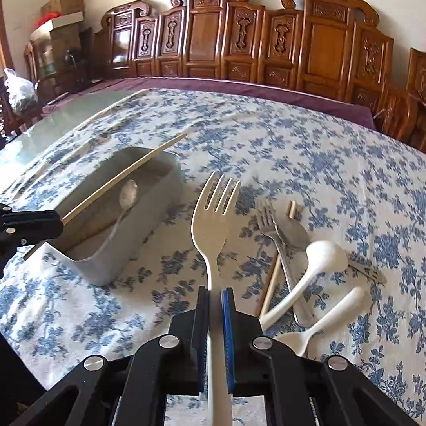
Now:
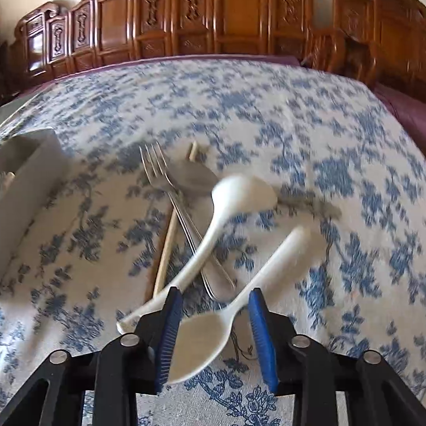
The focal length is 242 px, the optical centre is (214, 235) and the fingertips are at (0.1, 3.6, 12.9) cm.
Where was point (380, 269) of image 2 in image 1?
[402, 325]
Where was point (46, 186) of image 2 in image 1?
[166, 204]
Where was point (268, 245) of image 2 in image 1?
[336, 295]
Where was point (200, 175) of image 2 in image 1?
[298, 232]
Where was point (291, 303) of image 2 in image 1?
[343, 336]
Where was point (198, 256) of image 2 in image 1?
[293, 294]
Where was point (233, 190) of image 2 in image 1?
[323, 254]
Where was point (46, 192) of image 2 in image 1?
[165, 209]
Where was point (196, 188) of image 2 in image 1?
[295, 243]
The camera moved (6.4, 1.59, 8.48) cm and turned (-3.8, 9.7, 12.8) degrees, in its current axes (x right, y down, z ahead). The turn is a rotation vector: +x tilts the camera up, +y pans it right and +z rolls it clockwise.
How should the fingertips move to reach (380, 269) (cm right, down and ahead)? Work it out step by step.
Same point in image 1: (402, 325)
Lens distortion: too large to triangulate
Estimated depth ≈ 16.7 cm
Right of the camera ≈ 13.9 cm
Down from the camera ≈ 2.8 cm
From the fingertips = (right, down, depth) - fingertips = (13.9, 2.8, 16.7) - (0.1, 3.6, 12.9) = (13.8, -0.8, 3.8) cm
Between the fingers? no
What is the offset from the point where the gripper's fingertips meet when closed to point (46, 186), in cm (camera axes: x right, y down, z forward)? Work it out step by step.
Same point in image 1: (166, 204)
Lens distortion: too large to triangulate
Estimated depth ≈ 22.5 cm
Right of the camera ≈ -19.4 cm
Down from the camera ≈ -5.7 cm
From the fingertips = (right, down, depth) - fingertips = (-19.4, -5.7, 22.5) - (0.1, 3.6, 12.9) = (-19.5, -9.3, 9.6) cm
Between the fingers? no
